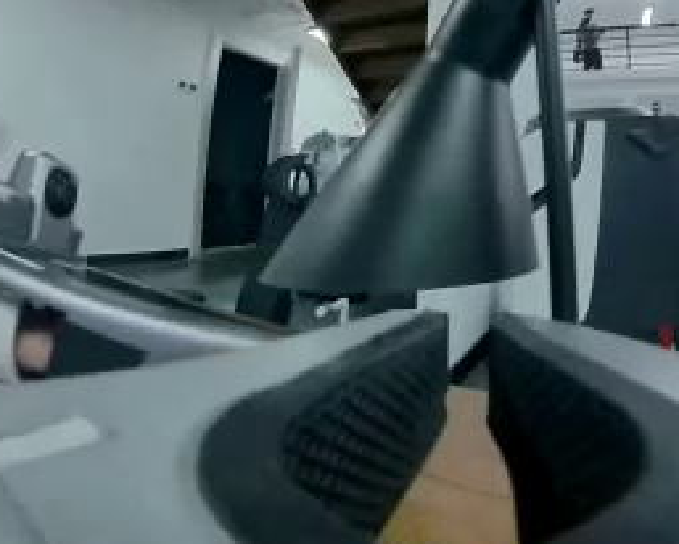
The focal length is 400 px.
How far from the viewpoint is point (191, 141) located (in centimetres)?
358.2

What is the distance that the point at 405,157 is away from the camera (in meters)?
0.149

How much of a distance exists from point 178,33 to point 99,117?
98.6 centimetres

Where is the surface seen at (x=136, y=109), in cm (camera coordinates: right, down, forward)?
(-175.2, -119.5, 317.3)

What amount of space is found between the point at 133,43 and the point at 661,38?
24.053 ft

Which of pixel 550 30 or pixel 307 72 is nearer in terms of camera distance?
pixel 550 30

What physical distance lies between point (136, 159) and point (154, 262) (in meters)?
0.879

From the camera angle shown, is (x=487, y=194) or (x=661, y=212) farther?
(x=661, y=212)

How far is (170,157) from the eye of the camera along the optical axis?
11.477ft

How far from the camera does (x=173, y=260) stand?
12.424 feet

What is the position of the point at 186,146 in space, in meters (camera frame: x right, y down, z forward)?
(-1.412, -1.028, 3.572)

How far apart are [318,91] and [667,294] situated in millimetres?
3396

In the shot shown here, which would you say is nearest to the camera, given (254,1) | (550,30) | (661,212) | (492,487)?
(550,30)

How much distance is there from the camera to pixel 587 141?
1.140m

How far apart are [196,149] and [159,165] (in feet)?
1.229

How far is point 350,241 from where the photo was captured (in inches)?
6.09

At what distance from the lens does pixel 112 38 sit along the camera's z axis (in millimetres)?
2840

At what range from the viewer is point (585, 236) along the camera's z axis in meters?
1.212

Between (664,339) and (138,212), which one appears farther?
(138,212)

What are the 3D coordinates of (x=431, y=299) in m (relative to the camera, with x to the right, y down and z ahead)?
(0.308, 0.103, 1.401)

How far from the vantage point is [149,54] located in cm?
307.3

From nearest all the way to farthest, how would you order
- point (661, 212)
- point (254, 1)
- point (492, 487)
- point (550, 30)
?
point (550, 30) < point (492, 487) < point (661, 212) < point (254, 1)

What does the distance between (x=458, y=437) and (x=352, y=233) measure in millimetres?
478
